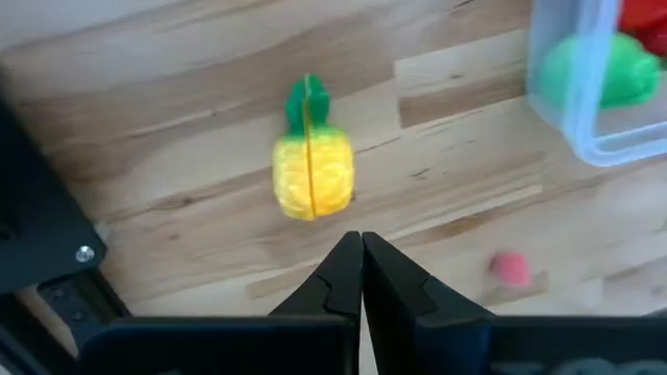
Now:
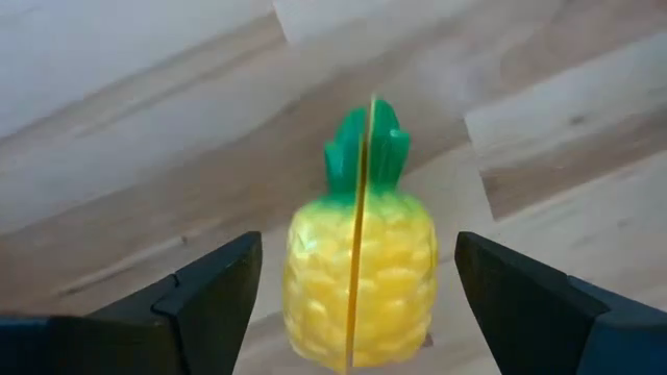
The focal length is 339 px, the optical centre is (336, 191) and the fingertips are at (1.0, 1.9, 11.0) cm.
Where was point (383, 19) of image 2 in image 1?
out of view
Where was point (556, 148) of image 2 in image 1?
[443, 90]
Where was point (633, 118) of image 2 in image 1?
[489, 79]
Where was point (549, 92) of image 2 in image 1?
[443, 56]
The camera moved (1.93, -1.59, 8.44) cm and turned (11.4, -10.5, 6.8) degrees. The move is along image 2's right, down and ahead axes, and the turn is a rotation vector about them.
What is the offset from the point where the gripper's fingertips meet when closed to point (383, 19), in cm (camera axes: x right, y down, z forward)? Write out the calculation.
In image 1: out of view, so can't triangulate
Estimated depth ≈ 11.0 cm
Right of the camera = (x - centre x) · depth / focal length = (383 - 336) · 11.0 / 339 = 1.5 cm
Down from the camera = (y - centre y) · depth / focal length = (19 - 191) · 11.0 / 339 = -5.6 cm
From the fingertips = (right, down, depth) - fingertips = (1.5, -5.6, 11.0) - (1.0, 1.9, 11.0) = (0.5, -7.5, 0.0) cm
Between the fingers? no
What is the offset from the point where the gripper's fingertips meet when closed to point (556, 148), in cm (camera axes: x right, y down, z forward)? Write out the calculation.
In image 1: (443, 90)
Lens distortion: small
With the camera's turn undone = (443, 90) rotated by (-11.4, 10.5, -6.8) degrees = (500, 140)
Parallax in x = 500 - 556 = -56 px
Pixels from centre = 500 - 336 = 164 px
Depth = (focal length · move right - pixels from centre · move ahead) / parallax = (339 · 1.93 - 164 · 8.44) / (-56) = (654.27 - 1384.16) / (-56) = -729.89 / (-56) = 13.0 cm
Right of the camera = (x - centre x) · depth / focal length = (556 - 336) · 13.0 / 339 = 8.4 cm
Down from the camera = (y - centre y) · depth / focal length = (148 - 191) · 13.0 / 339 = -1.6 cm
From the fingertips = (right, down, depth) - fingertips = (8.4, -1.6, 13.0) - (1.0, 1.9, 11.0) = (7.4, -3.5, 2.0) cm
Between the fingers? no
